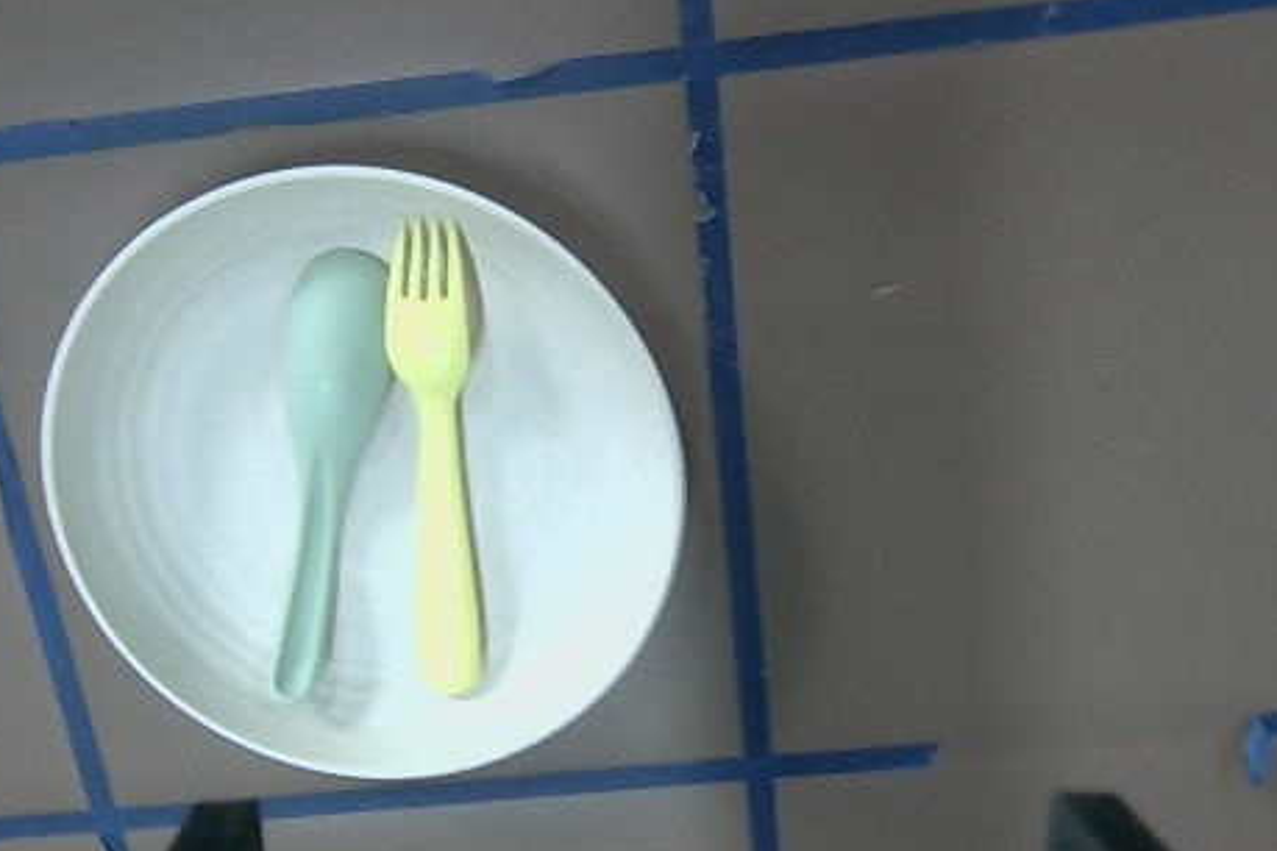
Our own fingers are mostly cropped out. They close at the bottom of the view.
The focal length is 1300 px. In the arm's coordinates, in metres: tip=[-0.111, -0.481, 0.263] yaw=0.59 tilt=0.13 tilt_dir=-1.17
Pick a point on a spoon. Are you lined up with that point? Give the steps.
Spoon: pixel (335, 365)
Where the gripper would land: (634, 355)
Gap right in the image ≈ -0.091 m
Gap up in the image ≈ -0.001 m
Image right, in the arm's axes = (cos(yaw), sin(yaw)) = (cos(0.59), sin(0.59)) = (0.831, 0.556)
Image up, in the arm's axes = (-sin(yaw), cos(yaw)) = (-0.556, 0.831)
Move = gap right × image right + gap up × image up = -0.091 × (0.831, 0.556) + (-0.001) × (-0.556, 0.831) = (-0.075, -0.051) m
Goal = tip + move = (-0.111, -0.481) + (-0.075, -0.051) = (-0.186, -0.532) m
Distance to move = √((-0.075)² + (-0.051)²) = 0.091 m
Lined up (within 0.02 m)? 0.091 ≥ 0.02, so no
